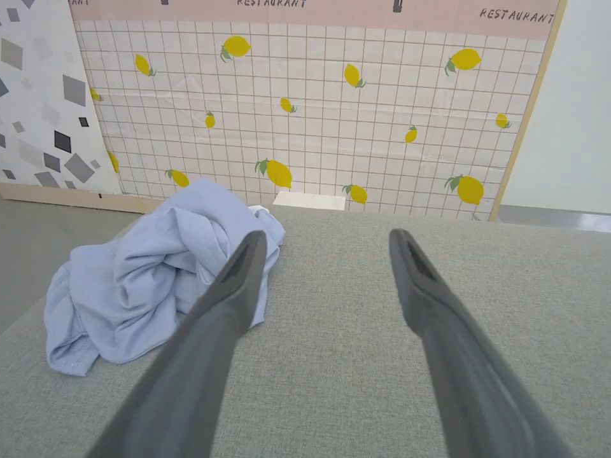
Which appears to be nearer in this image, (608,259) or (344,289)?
(344,289)

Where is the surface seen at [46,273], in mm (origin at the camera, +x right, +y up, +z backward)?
(-769, -133, -924)

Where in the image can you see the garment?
[150, 279]

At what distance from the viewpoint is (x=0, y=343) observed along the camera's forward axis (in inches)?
11.07

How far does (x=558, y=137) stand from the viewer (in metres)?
0.95

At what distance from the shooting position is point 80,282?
10.74 inches

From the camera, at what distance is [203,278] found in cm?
26.7

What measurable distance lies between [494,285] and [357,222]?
18.8 centimetres

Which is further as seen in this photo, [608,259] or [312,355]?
[608,259]

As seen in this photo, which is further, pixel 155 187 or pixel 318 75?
pixel 155 187

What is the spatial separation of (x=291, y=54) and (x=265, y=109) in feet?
0.54

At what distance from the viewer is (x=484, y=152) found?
848mm

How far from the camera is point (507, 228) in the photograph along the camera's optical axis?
0.44 meters

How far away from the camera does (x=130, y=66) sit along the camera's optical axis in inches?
34.19

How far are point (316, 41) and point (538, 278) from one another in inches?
28.59

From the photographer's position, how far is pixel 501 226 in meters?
0.45

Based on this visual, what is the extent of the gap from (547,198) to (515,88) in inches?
20.34

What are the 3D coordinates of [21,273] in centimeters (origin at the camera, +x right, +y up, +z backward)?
(-85.3, -13.5, -93.0)
